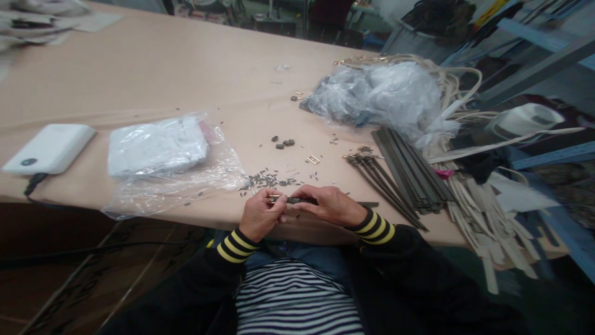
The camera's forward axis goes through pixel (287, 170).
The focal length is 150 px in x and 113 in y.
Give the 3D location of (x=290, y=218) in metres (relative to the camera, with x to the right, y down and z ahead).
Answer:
(0.005, 0.123, 0.282)

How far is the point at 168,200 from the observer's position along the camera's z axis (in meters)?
0.282

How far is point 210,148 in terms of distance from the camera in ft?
1.171

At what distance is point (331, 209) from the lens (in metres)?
0.207

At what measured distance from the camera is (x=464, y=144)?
366mm

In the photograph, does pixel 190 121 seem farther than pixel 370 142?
No

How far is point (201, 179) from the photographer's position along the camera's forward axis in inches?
11.87

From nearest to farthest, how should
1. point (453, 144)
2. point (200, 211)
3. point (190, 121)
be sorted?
1. point (200, 211)
2. point (190, 121)
3. point (453, 144)

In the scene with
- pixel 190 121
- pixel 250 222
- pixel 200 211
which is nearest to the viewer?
pixel 250 222

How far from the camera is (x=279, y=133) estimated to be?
411mm

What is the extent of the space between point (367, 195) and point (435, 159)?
0.223 m

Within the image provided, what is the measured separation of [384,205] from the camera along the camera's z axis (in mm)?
327

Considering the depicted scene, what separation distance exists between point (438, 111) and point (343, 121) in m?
0.240

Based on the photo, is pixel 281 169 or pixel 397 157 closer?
pixel 281 169

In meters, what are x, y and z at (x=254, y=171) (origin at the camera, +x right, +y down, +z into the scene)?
(-0.076, 0.005, 0.334)

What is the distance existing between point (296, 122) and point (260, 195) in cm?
32.7

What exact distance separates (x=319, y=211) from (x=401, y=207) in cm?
22.8

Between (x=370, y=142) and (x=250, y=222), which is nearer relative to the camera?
(x=250, y=222)

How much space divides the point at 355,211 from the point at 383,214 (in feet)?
0.570

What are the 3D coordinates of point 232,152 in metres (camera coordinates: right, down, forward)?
(-0.133, -0.054, 0.352)

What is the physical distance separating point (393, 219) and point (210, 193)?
1.276ft

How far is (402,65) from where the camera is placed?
19.83 inches

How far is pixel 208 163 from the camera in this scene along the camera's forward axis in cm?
33.1
